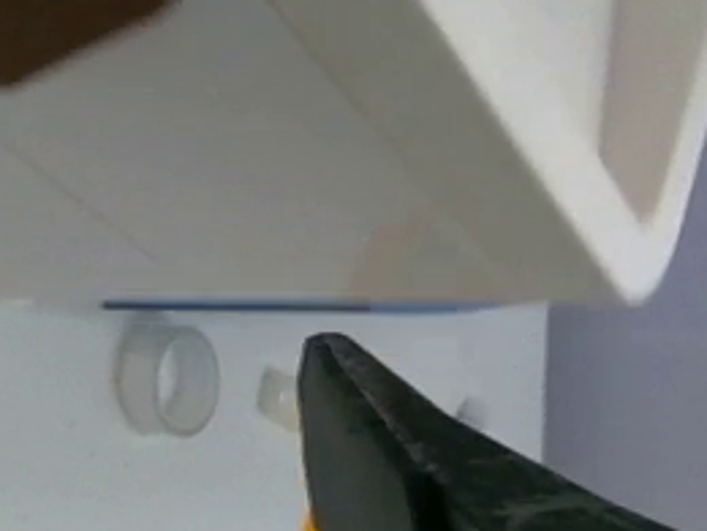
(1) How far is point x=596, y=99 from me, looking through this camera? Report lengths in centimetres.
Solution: Approximately 24.2 cm.
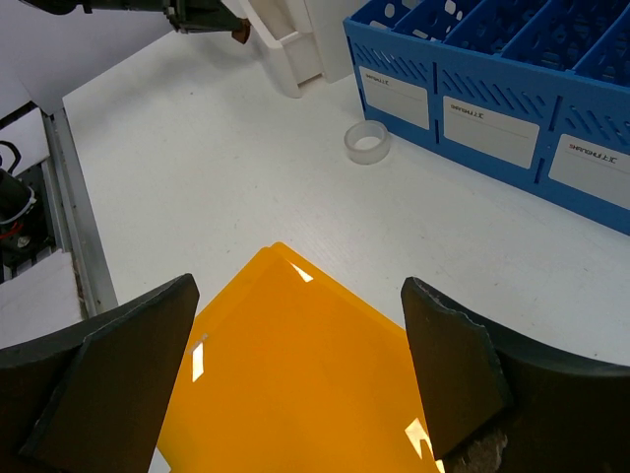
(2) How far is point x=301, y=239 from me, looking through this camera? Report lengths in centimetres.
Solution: Approximately 40.1 cm.
